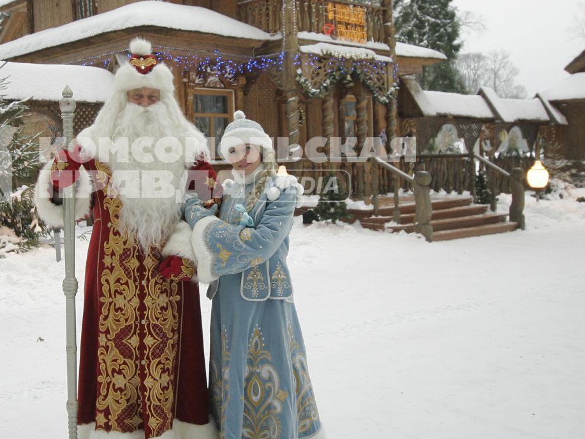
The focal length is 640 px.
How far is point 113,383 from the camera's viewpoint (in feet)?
9.28

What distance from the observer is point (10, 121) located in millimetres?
8878

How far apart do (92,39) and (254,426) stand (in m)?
10.8

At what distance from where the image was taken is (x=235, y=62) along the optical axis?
13300mm

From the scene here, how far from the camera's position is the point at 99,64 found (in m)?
12.7

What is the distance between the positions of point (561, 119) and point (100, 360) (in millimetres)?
22117

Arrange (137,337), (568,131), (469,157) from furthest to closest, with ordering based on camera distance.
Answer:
(568,131), (469,157), (137,337)

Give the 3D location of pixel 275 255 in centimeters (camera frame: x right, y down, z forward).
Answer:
(-8, 16, 297)

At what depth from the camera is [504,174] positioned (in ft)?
47.9

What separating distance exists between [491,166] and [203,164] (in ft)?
40.0

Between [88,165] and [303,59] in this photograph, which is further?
[303,59]

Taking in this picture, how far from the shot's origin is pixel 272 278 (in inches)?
115

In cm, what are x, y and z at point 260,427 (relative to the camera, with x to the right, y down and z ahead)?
(-15, 91, 291)

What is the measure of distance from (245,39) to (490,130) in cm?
1055

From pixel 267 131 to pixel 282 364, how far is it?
12.5 metres

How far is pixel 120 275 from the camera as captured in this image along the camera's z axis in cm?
287

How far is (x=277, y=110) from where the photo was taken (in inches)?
590

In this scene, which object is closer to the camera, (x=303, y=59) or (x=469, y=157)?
(x=303, y=59)

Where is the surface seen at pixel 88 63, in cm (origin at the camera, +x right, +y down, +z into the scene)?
(-430, -330, 1285)

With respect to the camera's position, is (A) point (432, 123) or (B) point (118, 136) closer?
(B) point (118, 136)

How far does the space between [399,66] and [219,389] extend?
1673cm

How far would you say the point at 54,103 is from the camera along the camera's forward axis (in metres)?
10.6

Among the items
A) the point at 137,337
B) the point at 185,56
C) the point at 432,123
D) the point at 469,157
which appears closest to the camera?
the point at 137,337
